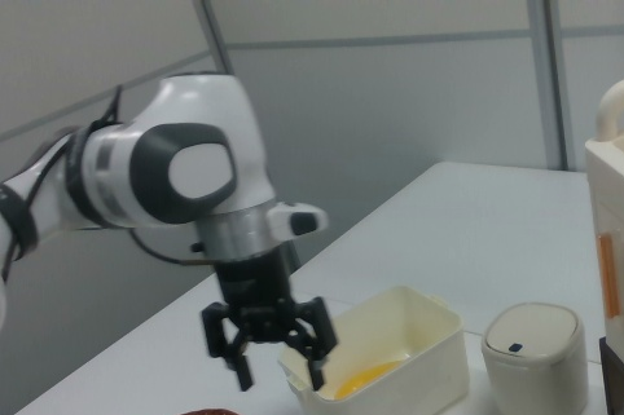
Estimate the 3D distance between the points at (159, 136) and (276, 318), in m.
0.236
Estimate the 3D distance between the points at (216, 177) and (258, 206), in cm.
7.0
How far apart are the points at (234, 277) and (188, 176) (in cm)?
13.9
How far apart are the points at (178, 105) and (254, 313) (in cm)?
23.5
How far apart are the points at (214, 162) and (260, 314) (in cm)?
19.1
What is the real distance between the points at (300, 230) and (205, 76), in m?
0.177
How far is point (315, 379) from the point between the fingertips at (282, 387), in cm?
5.3
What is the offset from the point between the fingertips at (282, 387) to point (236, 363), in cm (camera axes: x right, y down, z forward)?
-5.2, -2.7, -0.4
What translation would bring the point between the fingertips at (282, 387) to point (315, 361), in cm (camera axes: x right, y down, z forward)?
4.1, -3.2, -3.8
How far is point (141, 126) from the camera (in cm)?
69.3
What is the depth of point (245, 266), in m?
0.798
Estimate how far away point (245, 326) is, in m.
0.846
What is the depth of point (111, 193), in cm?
68.8
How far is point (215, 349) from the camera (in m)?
0.882
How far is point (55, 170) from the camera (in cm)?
72.2
